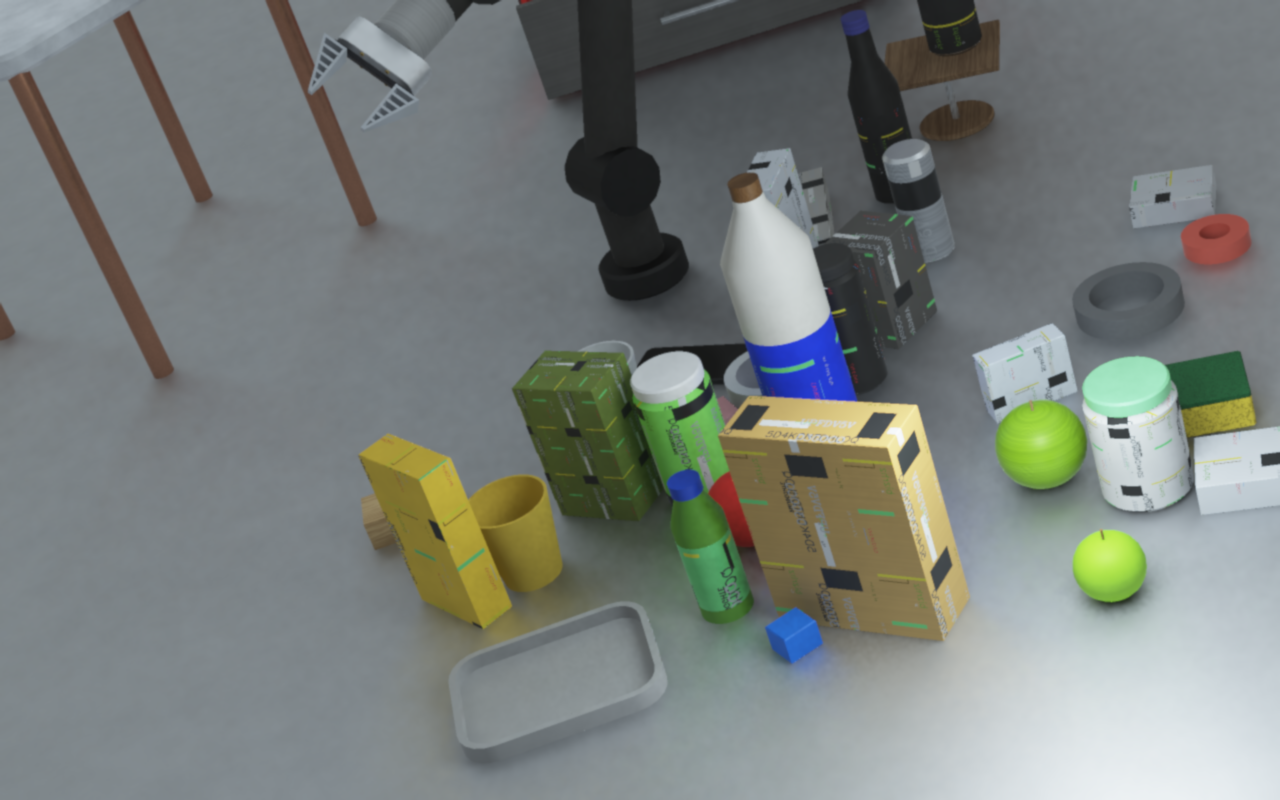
What's the distance from my viewpoint to the bottle at (873, 101) in m?

2.47

In this picture, how far from the camera is the box at (435, 529) in m?

2.01

What's the camera depth reading for the spot at pixel (266, 447) in m?

2.50

Is the spot at pixel (966, 34) or is the spot at pixel (741, 213) the farther one from the camera?

spot at pixel (966, 34)

The spot at pixel (929, 619) vs the spot at pixel (378, 414): is the first one farther from the camera? Answer yes or no.

No

how far away is the bottle at (873, 101) from the box at (435, 529)
In m, please.

0.80

How far is the spot at pixel (1125, 388) from where the picture was taken in m?

1.87

